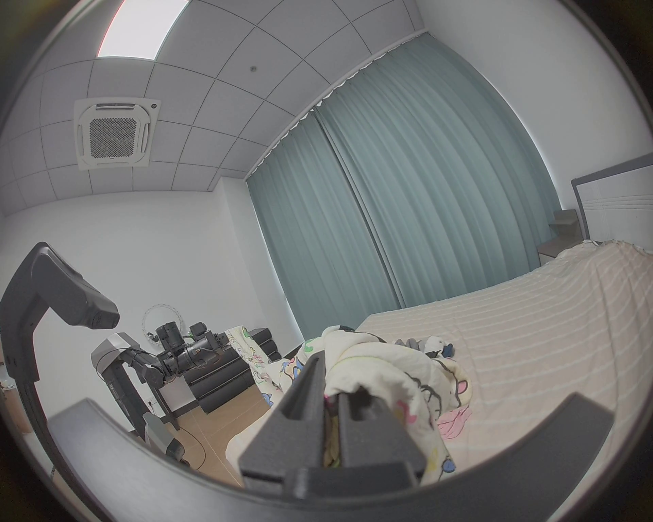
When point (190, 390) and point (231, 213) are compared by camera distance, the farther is point (231, 213).
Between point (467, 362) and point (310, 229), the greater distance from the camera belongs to point (310, 229).
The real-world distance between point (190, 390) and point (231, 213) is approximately 2.28 m.
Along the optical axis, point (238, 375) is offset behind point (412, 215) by 0.25 m.
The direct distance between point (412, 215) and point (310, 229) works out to 1.16 m.
